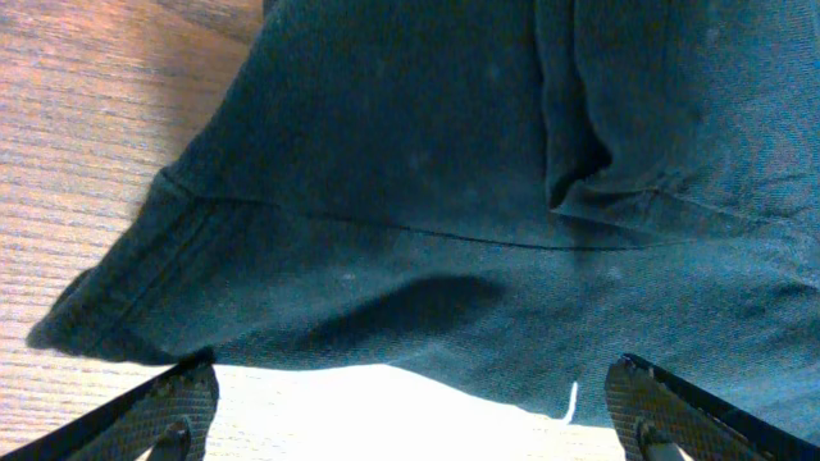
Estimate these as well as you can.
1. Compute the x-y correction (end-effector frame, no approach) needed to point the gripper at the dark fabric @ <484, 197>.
0.8 inches to the right and 1.2 inches up.
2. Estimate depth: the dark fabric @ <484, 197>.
~4.4 inches.
